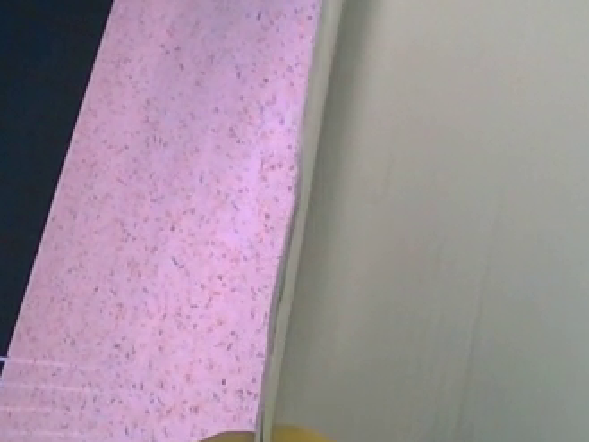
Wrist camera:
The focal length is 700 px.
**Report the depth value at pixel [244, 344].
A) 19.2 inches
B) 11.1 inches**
B)

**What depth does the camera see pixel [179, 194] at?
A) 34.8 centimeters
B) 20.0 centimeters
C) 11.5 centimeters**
A)

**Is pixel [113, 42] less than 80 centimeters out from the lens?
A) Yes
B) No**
A)

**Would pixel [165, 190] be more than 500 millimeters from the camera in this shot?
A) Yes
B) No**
B)

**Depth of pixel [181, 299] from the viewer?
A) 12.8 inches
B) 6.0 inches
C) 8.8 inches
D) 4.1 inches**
A)

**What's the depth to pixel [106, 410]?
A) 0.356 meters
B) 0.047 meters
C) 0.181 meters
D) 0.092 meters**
A)

